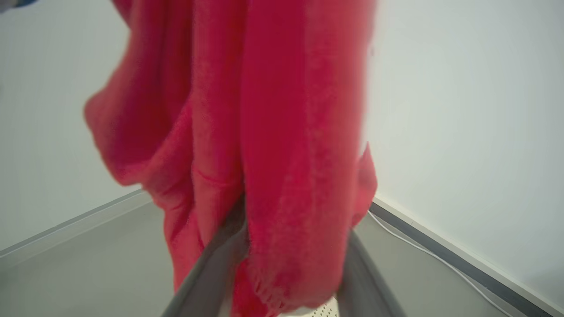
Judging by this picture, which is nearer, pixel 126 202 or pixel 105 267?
pixel 105 267

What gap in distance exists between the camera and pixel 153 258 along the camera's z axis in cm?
61.2

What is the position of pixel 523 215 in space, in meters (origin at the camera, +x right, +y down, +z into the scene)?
(0.502, 0.086, 0.424)

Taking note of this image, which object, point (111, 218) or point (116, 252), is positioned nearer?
point (116, 252)

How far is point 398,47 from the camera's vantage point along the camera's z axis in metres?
0.481

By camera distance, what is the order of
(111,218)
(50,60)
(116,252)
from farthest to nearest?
(111,218) > (116,252) > (50,60)

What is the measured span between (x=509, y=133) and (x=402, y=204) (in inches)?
12.33

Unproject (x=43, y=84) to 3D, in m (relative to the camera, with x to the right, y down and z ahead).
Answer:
(-0.458, -0.175, 0.397)

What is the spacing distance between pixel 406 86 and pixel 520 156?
261 mm

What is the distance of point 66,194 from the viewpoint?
0.517m

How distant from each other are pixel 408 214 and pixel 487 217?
192 millimetres

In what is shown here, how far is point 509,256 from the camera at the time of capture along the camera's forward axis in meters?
0.475

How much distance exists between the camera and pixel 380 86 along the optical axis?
0.544 meters

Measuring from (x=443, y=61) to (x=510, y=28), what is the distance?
10.9 centimetres

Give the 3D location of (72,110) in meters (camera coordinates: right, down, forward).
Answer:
(-0.436, -0.135, 0.438)

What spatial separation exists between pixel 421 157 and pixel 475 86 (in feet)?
0.622

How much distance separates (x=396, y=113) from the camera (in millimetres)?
549

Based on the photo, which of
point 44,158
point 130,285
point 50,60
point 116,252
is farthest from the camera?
point 116,252

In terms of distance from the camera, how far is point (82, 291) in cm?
53.0

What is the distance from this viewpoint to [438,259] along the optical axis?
1.993 ft

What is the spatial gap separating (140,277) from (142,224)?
0.644 feet

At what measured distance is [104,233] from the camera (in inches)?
26.55

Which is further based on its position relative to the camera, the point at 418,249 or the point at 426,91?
the point at 418,249
